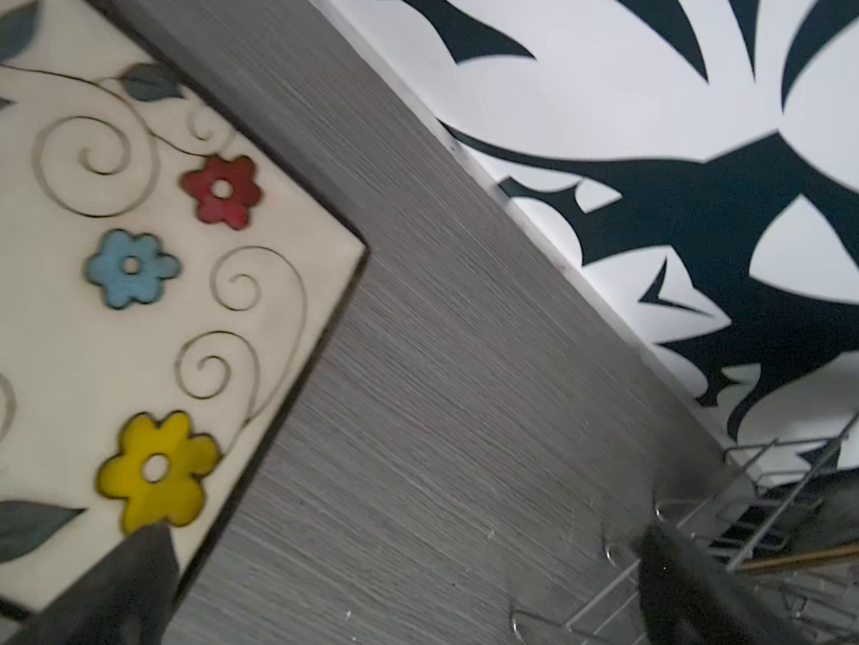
What is the Euclidean distance from the gripper fingertips to the square flower-printed plate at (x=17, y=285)? Measure in inches. Tell me briefly.
Answer: Approximately 8.2 inches.
